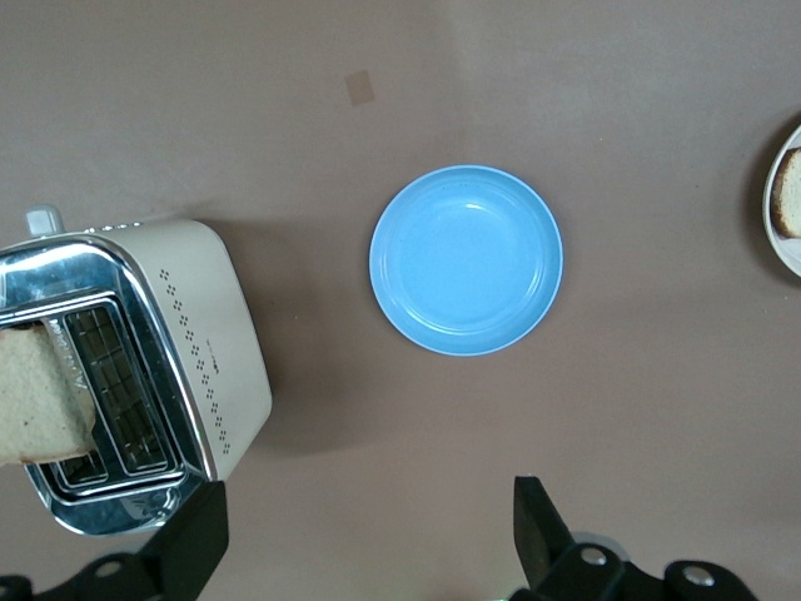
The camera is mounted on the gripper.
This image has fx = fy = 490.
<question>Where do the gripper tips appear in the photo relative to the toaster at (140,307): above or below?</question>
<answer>Below.</answer>
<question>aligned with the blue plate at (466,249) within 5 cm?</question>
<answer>Nope.</answer>
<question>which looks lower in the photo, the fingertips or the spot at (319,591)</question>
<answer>The spot at (319,591).</answer>
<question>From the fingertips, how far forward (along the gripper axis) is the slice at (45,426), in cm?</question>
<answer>19.5 cm.</answer>
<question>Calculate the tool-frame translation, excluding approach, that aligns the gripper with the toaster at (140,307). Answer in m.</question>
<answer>Left: 0.185 m; up: 0.044 m.</answer>
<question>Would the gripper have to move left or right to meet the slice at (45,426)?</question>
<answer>Left.</answer>
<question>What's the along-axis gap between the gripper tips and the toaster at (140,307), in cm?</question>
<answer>19.6 cm.</answer>
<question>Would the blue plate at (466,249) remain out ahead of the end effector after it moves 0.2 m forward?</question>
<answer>Yep.</answer>
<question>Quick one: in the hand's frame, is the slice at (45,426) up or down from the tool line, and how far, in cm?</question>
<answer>Down: 4.6 cm.</answer>
